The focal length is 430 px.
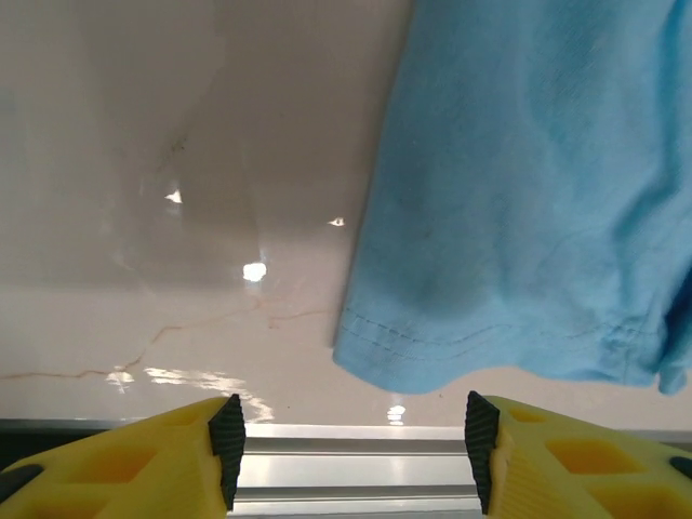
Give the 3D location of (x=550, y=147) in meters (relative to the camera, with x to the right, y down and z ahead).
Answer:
(0.054, -0.029, 0.111)

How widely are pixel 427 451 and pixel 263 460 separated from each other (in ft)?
0.213

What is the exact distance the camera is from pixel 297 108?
100 millimetres

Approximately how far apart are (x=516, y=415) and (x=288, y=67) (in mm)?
87

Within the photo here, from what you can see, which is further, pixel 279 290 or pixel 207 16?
pixel 279 290

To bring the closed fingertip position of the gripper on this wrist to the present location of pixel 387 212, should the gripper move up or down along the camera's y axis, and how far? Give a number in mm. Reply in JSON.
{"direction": "up", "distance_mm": 47}

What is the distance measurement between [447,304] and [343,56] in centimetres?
7.3

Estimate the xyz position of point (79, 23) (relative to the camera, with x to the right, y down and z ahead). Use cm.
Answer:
(-5.5, -4.9, 8.7)

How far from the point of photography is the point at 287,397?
5.75 inches

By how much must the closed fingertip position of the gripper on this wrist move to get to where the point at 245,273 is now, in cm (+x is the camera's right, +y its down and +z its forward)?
(-3.0, -3.1, 2.6)

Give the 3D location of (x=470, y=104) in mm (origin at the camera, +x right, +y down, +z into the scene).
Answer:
(30, -38, 103)

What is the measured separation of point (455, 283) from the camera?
0.124 metres

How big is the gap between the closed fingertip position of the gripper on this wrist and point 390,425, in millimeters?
74

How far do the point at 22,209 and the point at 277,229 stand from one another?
6.3 centimetres

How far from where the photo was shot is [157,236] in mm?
111

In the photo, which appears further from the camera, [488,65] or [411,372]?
[411,372]

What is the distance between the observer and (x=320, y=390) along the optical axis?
0.146m

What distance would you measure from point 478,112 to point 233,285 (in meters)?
0.080

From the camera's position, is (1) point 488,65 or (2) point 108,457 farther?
(1) point 488,65

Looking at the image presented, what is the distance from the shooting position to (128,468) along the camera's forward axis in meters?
0.073

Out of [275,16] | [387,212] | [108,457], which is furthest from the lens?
[387,212]

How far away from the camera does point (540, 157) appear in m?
0.112

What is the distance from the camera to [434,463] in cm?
17.4

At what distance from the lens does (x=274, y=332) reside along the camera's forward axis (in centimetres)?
13.1

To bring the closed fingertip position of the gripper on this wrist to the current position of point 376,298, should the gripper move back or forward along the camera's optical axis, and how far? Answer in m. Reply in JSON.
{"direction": "forward", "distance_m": 0.033}

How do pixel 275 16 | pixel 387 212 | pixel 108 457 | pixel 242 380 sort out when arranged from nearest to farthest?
pixel 108 457, pixel 275 16, pixel 387 212, pixel 242 380

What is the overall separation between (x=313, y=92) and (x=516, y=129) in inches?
2.05
